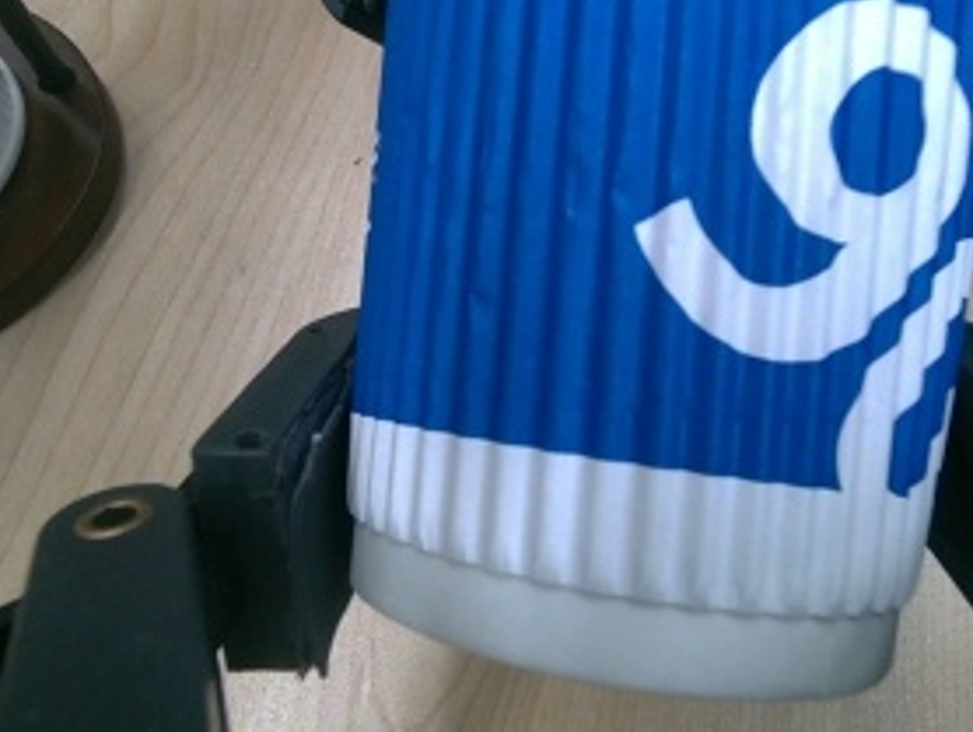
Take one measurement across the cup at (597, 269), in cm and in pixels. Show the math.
Actual size ≈ 5.1 cm
Edge pixels: (370, 249), (963, 302)
Size in the image = √((963 − 370)² + (302 − 249)²) = 595 px
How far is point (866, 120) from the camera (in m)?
0.057
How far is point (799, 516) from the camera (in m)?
0.060
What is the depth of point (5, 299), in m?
0.165
